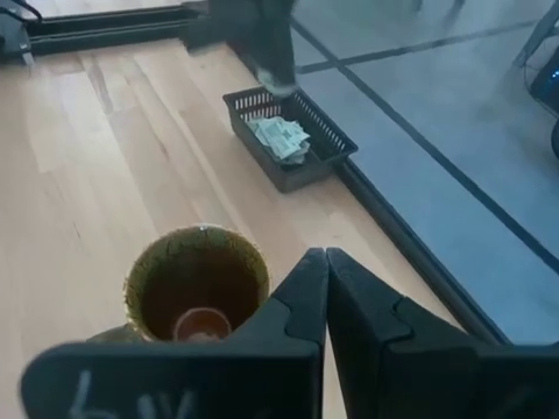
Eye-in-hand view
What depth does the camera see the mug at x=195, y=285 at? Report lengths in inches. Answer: Estimated at 12.8 inches.
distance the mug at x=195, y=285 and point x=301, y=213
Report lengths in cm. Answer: They're about 17.5 centimeters apart.
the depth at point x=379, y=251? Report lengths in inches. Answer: Its depth is about 17.2 inches.
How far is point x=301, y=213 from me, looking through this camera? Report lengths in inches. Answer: Close to 18.0 inches.
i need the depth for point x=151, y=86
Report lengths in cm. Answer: It's 56.4 centimeters away.
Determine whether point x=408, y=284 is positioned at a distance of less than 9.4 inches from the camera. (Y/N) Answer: N
